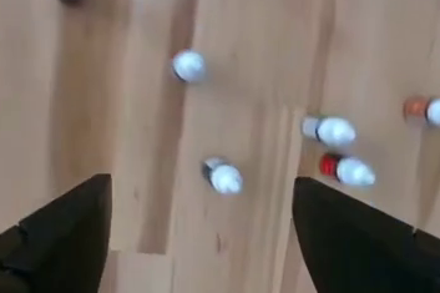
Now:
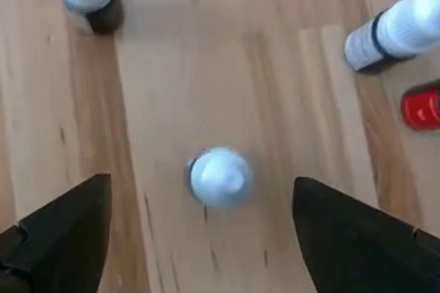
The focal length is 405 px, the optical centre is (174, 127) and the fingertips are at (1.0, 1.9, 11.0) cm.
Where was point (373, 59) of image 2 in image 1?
[313, 137]
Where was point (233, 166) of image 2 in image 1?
[235, 177]
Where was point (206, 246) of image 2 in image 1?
[202, 203]
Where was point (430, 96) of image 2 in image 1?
[332, 162]
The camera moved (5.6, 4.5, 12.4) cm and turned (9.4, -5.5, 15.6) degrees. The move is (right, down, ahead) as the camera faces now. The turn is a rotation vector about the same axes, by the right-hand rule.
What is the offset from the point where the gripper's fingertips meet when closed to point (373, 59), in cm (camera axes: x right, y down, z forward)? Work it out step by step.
Match in image 1: (313, 137)
Lens distortion: small
Corrected for the turn = (313, 137) rotated by (-9.4, 5.5, -15.6) degrees = (366, 160)
Disparity in y = 160 − 59 = 101 px
Pixels from centre = 160 − 127 = 33 px
Depth = (focal length × move down − pixels from centre × move ahead) / disparity = (405 × 4.5 − 33 × 12.4) / 101 = (1822.5 − 409.2) / 101 = 1413.3 / 101 = 14.0 cm
Right of the camera = (x − centre x) × depth / focal length = (373 − 174) × 14.0 / 405 = 6.9 cm
Down from the camera = (y − centre y) × depth / focal length = (59 − 127) × 14.0 / 405 = -2.4 cm
From the fingertips = (right, down, depth) − fingertips = (6.9, -2.4, 14.0) − (1.0, 1.9, 11.0) = (5.9, -4.3, 3.0) cm
Would the fingertips close on that exact spot? no
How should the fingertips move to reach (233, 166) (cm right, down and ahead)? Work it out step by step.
Match in image 1: (235, 177)
Lens distortion: small
Corrected for the turn = (235, 177) rotated by (-9.4, 5.5, -15.6) degrees = (299, 223)
Disparity in x = 299 − 233 = 66 px
Pixels from centre = 299 − 174 = 125 px
Depth = (focal length × move right − pixels from centre × move ahead) / disparity = (405 × 5.6 − 125 × 12.4) / 66 = (2268 − 1550) / 66 = 718 / 66 = 10.9 cm
Right of the camera = (x − centre x) × depth / focal length = (233 − 174) × 10.9 / 405 = 1.6 cm
Down from the camera = (y − centre y) × depth / focal length = (166 − 127) × 10.9 / 405 = 1.0 cm
From the fingertips = (right, down, depth) − fingertips = (1.6, 1.0, 10.9) − (1.0, 1.9, 11.0) = (0.6, -0.9, -0.1) cm
Would the fingertips close on that exact spot? yes
